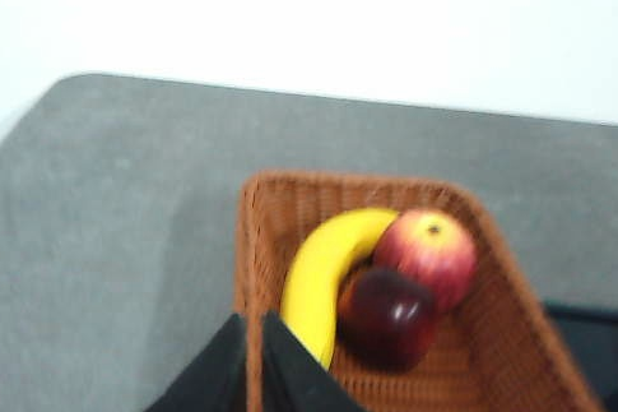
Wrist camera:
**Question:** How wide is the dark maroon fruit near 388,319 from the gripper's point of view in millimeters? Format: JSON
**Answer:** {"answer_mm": 59}

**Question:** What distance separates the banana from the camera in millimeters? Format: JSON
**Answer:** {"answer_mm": 400}

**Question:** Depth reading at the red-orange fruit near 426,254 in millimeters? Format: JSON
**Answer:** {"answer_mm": 390}

